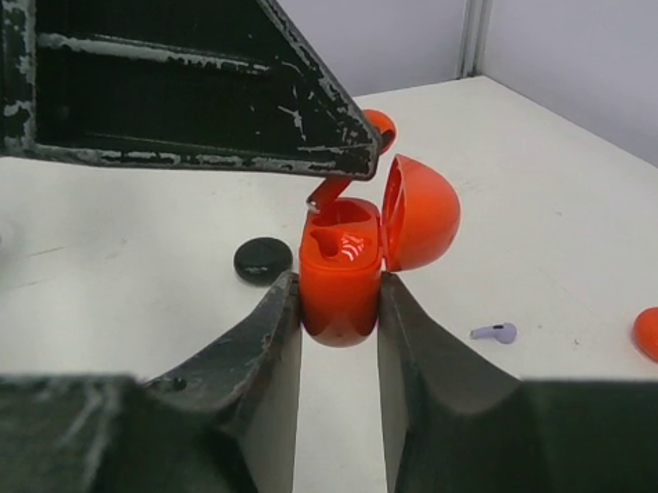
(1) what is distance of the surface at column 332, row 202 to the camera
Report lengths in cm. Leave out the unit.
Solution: 14.2
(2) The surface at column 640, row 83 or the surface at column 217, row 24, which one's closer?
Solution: surface at column 217, row 24
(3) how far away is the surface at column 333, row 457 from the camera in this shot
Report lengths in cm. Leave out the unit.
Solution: 32.6
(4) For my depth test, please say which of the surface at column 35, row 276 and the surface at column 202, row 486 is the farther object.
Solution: surface at column 35, row 276
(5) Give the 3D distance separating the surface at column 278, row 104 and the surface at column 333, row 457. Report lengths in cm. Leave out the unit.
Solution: 25.6
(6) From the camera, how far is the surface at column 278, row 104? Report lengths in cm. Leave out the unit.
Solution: 12.5
